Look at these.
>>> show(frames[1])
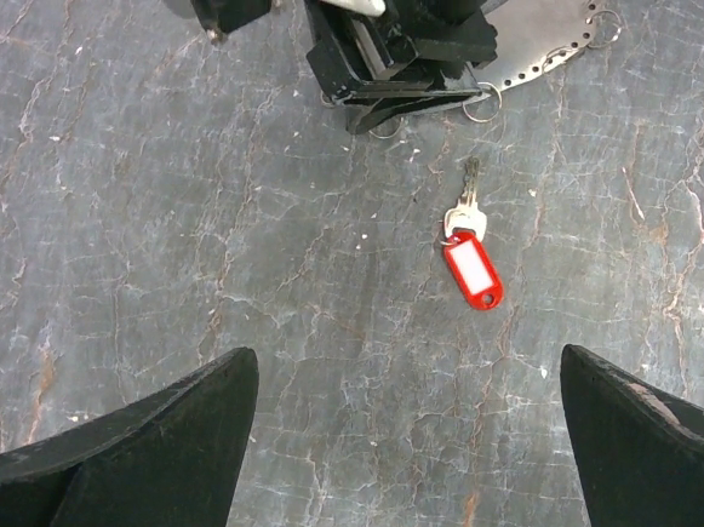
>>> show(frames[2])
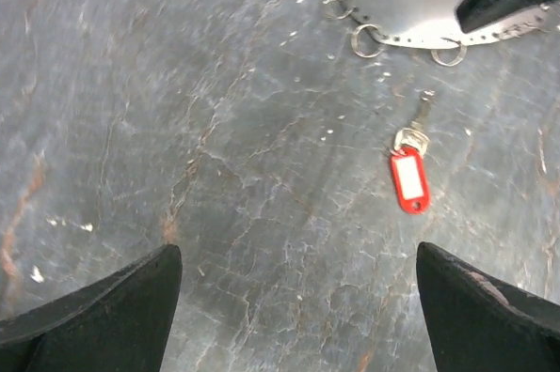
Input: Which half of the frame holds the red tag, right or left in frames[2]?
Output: Right.
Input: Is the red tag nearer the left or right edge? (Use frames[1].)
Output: Right.
